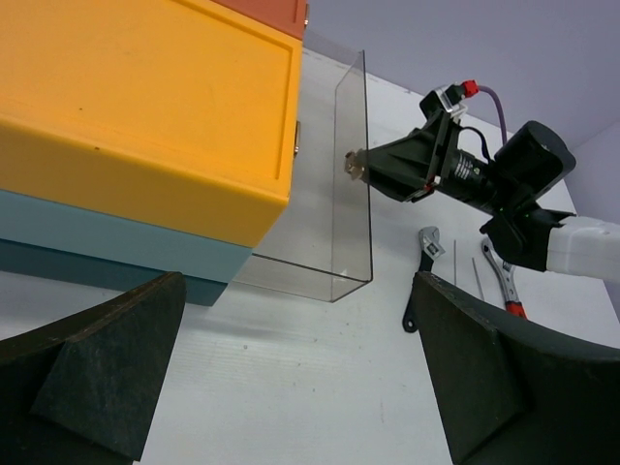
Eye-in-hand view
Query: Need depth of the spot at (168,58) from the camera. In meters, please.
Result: 0.238 m.
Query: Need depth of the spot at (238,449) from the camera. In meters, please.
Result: 0.362 m.
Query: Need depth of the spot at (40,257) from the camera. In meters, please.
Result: 0.322 m.
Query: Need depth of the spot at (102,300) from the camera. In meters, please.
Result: 0.370 m.
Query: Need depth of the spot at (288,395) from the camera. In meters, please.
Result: 0.405 m.
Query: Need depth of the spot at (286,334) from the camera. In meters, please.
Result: 0.434 m.
